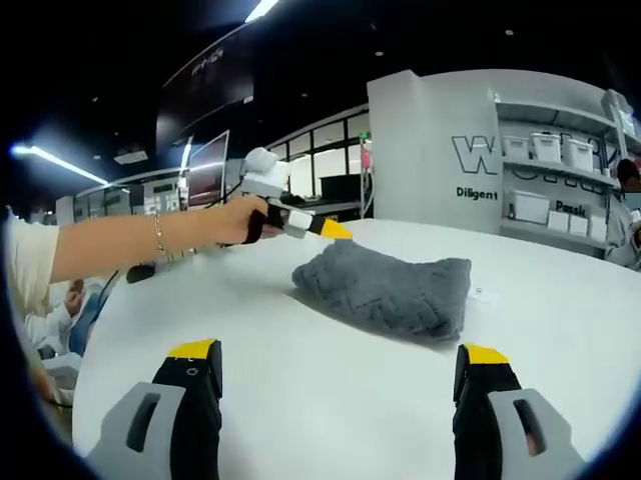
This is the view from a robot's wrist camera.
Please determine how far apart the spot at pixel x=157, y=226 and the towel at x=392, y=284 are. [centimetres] Around 32.2 cm, point to point.
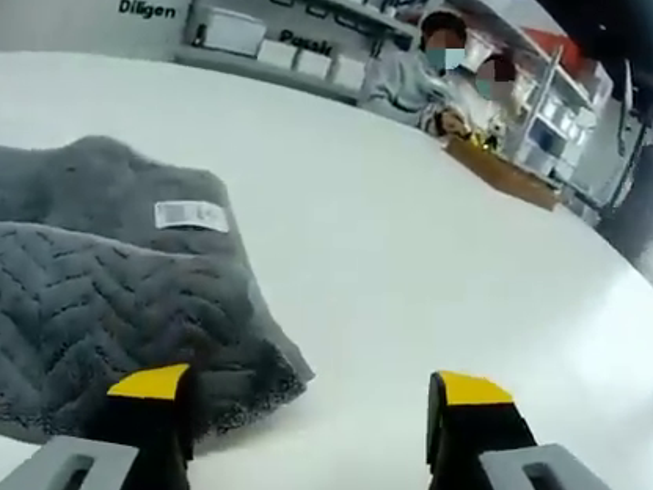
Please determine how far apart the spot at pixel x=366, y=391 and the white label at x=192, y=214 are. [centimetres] Around 15.6 cm, point to point.
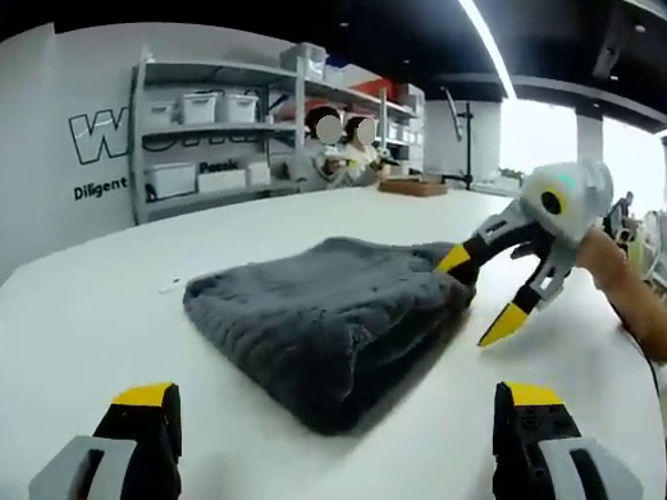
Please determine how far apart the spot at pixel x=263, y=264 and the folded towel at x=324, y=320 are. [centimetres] Around 22.7 cm, point to point.
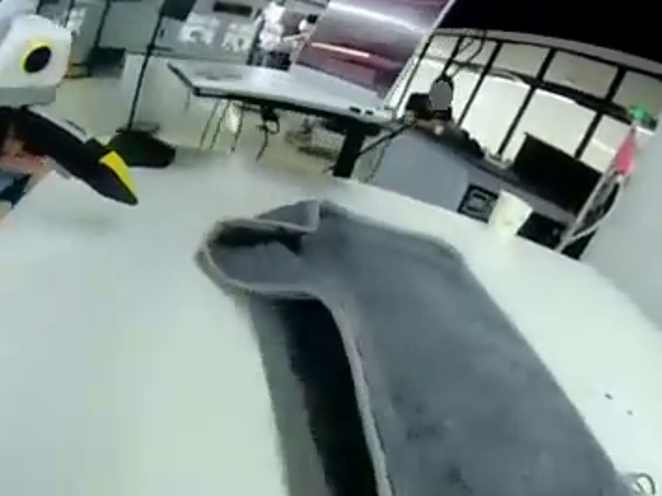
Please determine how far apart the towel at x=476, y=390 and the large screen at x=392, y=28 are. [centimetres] Around 49.7 cm, point to point.
